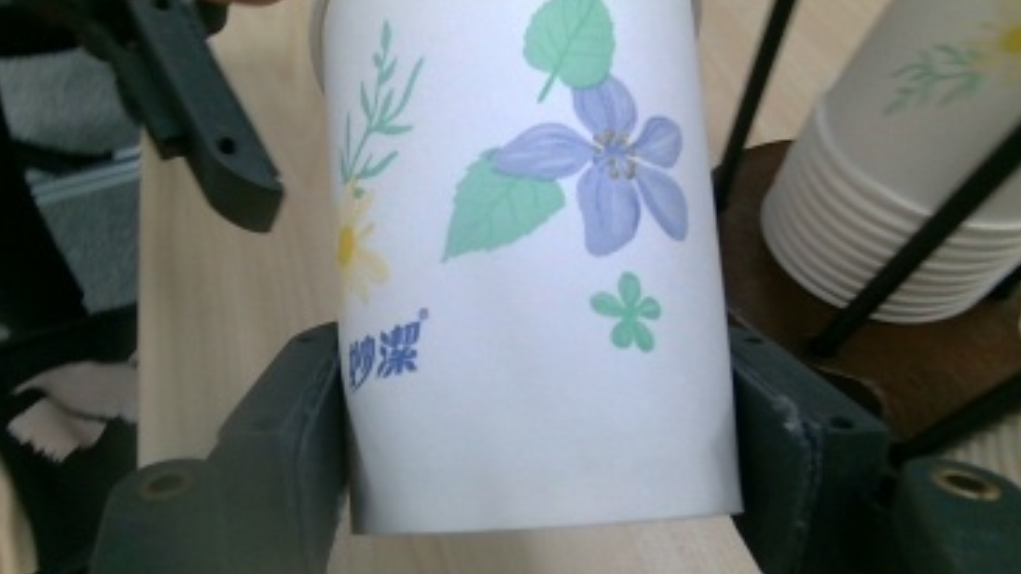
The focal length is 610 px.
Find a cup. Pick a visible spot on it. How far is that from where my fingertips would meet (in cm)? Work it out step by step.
Where the fingertips would meet: pixel (519, 373), depth: about 11.2 cm
Cup: pixel (538, 273), depth: about 6.3 cm
Ahead = object depth - fingertip depth = 6.3 - 11.2 = -4.9 cm
Right of the fingertips: about -0.2 cm
Down from the fingertips: about -1.4 cm
Straight-line distance = sqrt(ahead^2 + right^2 + down^2) = sqrt((-4.9)^2 + (-0.2)^2 + (-1.4)^2) = 5.1 cm
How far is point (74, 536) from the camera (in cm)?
25.4
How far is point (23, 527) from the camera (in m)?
0.247
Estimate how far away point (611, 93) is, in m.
0.067
